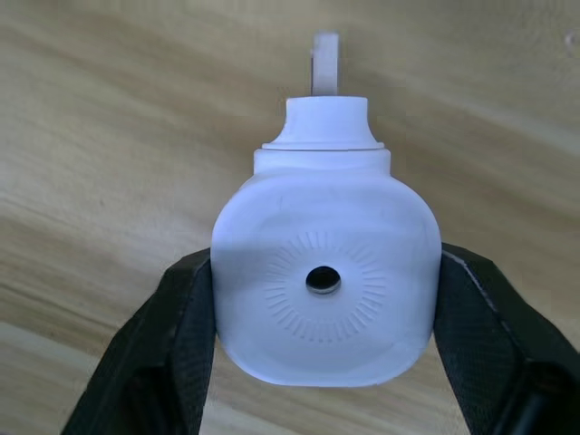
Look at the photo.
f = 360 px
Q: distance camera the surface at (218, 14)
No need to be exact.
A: 11 cm
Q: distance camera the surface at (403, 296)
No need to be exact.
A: 9 cm
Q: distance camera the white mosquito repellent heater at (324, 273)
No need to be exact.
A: 9 cm
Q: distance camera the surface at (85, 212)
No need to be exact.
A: 12 cm
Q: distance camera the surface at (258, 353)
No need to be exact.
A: 9 cm
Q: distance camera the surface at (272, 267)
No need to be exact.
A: 9 cm
